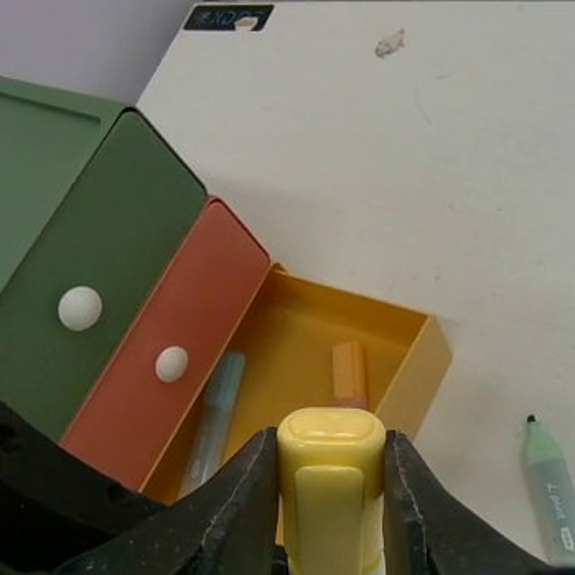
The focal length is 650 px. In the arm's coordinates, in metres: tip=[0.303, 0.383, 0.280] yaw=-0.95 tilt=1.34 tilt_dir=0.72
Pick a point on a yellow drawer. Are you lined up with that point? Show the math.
Yellow drawer: pixel (435, 363)
Where the gripper would land if lowered vertically: (332, 450)
Gap right in the picture ~ -0.036 m (measured parallel to the ground, though from here the point appears right of the landing spot)
Gap up in the picture ~ 0.132 m
Picture right, in the arm's axes = (cos(yaw), sin(yaw)) = (cos(-0.95), sin(-0.95)) = (0.582, -0.813)
Picture up, in the arm's axes = (-sin(yaw), cos(yaw)) = (0.813, 0.582)
Move = gap right * picture right + gap up * picture up = -0.036 * (0.582, -0.813) + 0.132 * (0.813, 0.582) = (0.086, 0.106) m
Target = tip + move = (0.303, 0.383) + (0.086, 0.106) = (0.389, 0.489) m
Distance to move = sqrt(0.086**2 + 0.106**2) = 0.136 m
Lined up (within 0.02 m)? 0.136 >= 0.02, so no
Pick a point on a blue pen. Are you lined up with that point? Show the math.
Blue pen: pixel (216, 411)
Where the gripper would land if lowered vertically: (332, 450)
Gap right in the picture ~ -0.198 m
Gap up in the picture ~ 0.125 m
Picture right, in the arm's axes = (cos(yaw), sin(yaw)) = (cos(-0.95), sin(-0.95)) = (0.582, -0.813)
Picture up, in the arm's axes = (-sin(yaw), cos(yaw)) = (0.813, 0.582)
Move = gap right * picture right + gap up * picture up = -0.198 * (0.582, -0.813) + 0.125 * (0.813, 0.582) = (-0.014, 0.234) m
Target = tip + move = (0.303, 0.383) + (-0.014, 0.234) = (0.289, 0.617) m
Distance to move = sqrt((-0.014)**2 + 0.234**2) = 0.234 m
Lined up (within 0.02 m)? 0.234 >= 0.02, so no
